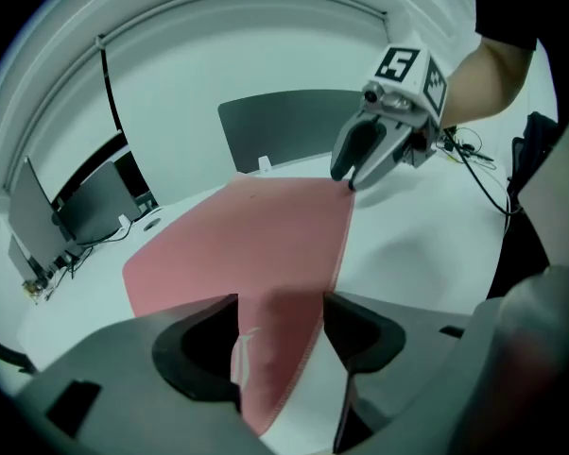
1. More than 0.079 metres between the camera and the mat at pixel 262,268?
yes
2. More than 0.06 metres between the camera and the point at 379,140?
yes
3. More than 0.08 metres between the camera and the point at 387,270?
yes
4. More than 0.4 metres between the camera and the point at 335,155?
no
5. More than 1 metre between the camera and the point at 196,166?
no
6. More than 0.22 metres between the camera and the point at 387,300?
no
